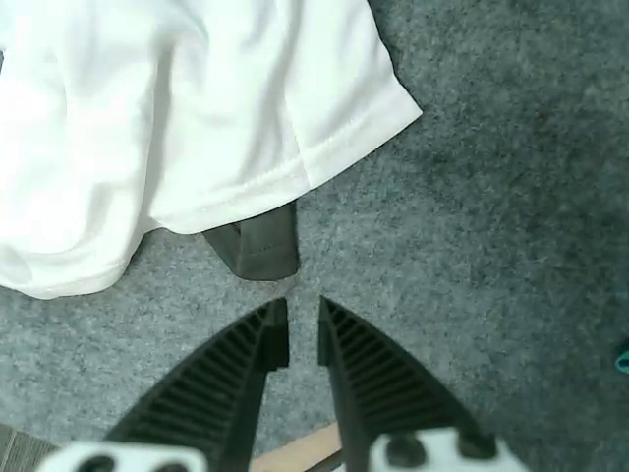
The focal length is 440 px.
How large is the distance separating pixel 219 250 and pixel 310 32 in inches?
4.48

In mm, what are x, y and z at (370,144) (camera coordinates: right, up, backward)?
(28, 45, -216)

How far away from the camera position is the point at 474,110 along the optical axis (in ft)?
0.71

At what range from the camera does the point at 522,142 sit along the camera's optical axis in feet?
0.72

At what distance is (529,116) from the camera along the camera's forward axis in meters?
0.22

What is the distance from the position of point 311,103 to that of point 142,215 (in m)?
0.10

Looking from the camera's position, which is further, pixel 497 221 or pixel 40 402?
pixel 40 402

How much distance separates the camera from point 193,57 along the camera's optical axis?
18.1 centimetres

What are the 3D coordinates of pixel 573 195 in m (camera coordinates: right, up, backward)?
(0.131, 0.021, -0.224)

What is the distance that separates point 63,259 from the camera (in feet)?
0.71

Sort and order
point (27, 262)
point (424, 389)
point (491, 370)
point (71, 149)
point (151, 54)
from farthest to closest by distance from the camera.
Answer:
point (491, 370) > point (27, 262) > point (71, 149) > point (151, 54) > point (424, 389)

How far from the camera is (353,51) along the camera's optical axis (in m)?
0.19

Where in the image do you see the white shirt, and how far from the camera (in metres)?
(147,118), 0.185 metres

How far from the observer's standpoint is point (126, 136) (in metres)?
0.19

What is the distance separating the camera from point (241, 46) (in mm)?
181

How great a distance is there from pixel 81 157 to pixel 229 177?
0.208 ft

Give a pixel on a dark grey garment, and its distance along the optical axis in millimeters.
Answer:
(258, 247), 224 millimeters

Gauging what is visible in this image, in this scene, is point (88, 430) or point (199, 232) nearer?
point (199, 232)

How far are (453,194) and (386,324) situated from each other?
0.251ft
